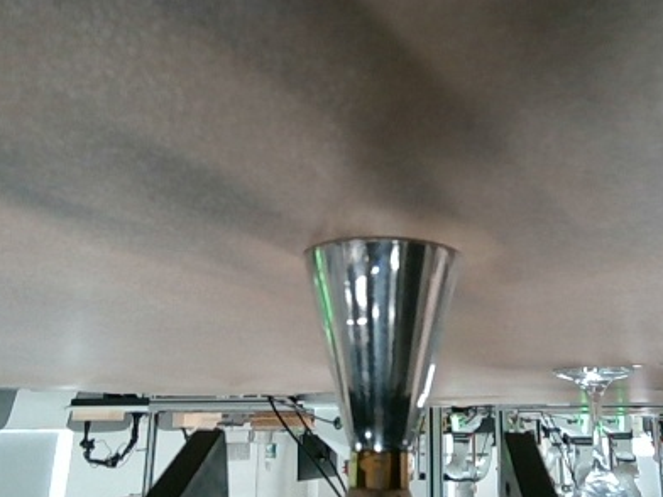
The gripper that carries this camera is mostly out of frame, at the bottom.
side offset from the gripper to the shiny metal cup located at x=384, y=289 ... Right by 0.6 centimetres
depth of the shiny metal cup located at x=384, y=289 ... 15.5 centimetres
